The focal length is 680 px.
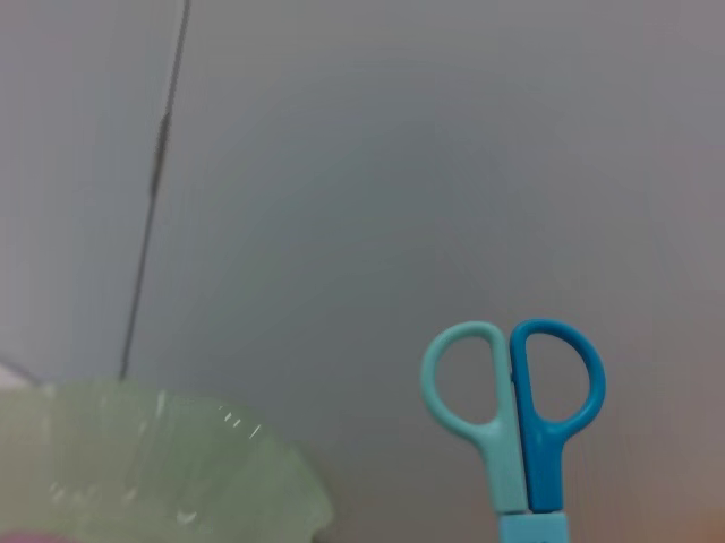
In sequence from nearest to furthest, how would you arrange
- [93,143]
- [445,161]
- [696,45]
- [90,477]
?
[696,45] → [445,161] → [90,477] → [93,143]

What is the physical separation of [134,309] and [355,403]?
0.552ft

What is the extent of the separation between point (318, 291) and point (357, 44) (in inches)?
5.20

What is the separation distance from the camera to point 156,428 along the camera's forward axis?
1.342ft

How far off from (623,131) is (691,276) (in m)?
0.07

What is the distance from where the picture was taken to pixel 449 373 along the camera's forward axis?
1.162ft

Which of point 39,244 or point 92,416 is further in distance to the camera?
point 39,244

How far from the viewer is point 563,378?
0.33 metres

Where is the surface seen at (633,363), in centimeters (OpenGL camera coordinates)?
(11.8, -4.1, -31.0)

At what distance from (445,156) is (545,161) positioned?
0.159ft

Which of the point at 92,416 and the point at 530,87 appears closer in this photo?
the point at 530,87

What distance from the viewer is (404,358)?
36.2 centimetres

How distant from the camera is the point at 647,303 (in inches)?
11.96

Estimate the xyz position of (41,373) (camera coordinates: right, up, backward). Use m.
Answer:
(-0.238, -0.073, -0.502)

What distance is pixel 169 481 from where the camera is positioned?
403 millimetres

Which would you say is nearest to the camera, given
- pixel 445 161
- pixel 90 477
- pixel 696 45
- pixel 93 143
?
pixel 696 45

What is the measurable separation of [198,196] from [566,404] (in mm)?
239

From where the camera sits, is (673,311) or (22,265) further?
(22,265)

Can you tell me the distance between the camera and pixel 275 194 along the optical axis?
0.39 meters

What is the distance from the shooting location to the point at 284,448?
1.312 feet

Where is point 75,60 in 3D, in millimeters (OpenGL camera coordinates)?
(-190, 137, -446)

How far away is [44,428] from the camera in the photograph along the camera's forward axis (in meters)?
0.38

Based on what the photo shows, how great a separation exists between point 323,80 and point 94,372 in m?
0.26
